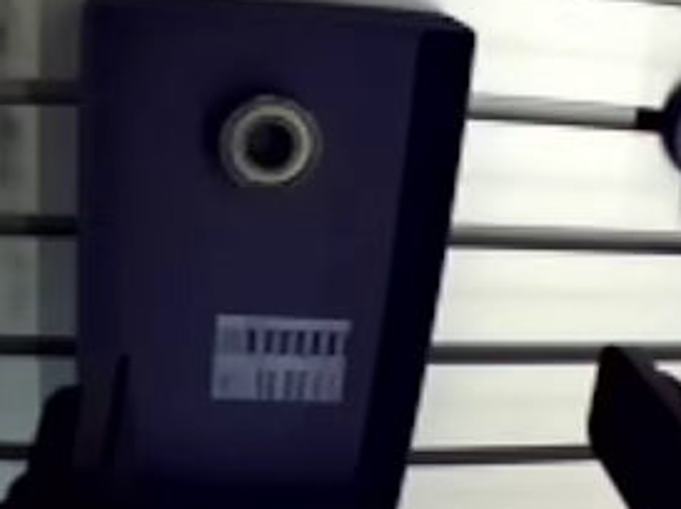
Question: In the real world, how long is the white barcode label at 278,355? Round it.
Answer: 5 centimetres.

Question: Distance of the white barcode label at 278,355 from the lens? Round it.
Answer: 36 centimetres.

